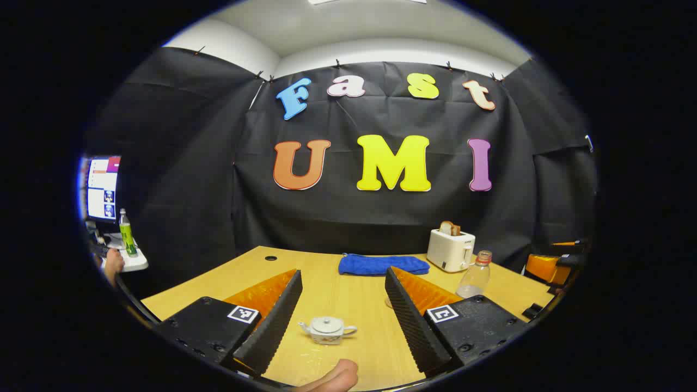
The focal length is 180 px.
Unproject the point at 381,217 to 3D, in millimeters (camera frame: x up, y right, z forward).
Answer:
(-93, 153, 729)

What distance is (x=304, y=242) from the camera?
77.1 centimetres

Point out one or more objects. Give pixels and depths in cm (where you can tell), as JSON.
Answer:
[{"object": "pale wooden table", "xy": [348, 294], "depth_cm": 41.0}, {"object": "domed lid", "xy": [328, 330]}]

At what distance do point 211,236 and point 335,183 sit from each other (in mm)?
712

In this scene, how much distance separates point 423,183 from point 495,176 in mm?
412

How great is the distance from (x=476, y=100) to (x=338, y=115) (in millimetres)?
807

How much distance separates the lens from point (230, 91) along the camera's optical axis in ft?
2.397

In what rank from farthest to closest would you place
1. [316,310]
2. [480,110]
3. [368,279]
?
1. [480,110]
2. [368,279]
3. [316,310]

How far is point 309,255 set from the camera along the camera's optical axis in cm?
70.5

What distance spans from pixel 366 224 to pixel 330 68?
1.111 metres

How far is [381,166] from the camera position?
741mm

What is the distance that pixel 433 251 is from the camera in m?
0.605

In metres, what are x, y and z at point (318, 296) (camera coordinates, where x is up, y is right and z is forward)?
(-0.297, -0.073, 0.393)

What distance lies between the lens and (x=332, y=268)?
0.584 meters

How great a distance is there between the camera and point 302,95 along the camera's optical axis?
0.857 m

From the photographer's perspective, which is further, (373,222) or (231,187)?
(231,187)

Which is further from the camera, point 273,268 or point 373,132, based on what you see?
point 373,132

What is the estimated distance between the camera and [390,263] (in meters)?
0.565
